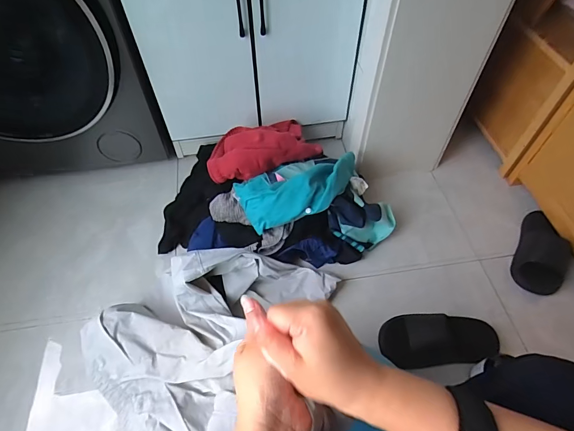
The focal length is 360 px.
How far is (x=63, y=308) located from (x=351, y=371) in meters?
0.869

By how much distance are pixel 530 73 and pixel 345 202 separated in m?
0.629

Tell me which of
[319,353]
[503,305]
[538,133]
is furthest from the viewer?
[538,133]

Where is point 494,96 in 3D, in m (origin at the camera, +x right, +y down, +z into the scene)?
(0.640, -0.365, 1.112)

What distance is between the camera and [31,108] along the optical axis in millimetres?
964

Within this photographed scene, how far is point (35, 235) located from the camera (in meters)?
1.024

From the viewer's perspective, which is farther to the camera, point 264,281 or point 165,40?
point 165,40

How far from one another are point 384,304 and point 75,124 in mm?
975

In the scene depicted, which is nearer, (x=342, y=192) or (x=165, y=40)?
(x=342, y=192)

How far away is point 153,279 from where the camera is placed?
3.069ft

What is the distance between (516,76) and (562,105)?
17.4 cm

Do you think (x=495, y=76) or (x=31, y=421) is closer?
(x=31, y=421)

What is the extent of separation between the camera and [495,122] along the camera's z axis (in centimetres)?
113.5

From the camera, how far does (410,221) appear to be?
3.288 feet

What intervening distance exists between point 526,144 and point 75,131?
50.93 inches

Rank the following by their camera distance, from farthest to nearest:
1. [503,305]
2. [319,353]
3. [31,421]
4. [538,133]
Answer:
1. [538,133]
2. [503,305]
3. [31,421]
4. [319,353]

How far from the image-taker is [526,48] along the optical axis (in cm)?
96.8

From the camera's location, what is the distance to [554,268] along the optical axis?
2.959ft

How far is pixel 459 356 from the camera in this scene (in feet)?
2.549

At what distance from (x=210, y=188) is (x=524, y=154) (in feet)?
3.013

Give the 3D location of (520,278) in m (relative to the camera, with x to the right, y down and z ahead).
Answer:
(0.601, 0.163, 0.923)

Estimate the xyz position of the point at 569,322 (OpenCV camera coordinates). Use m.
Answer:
(0.676, 0.256, 0.861)

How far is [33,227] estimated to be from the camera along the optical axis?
1.037 metres
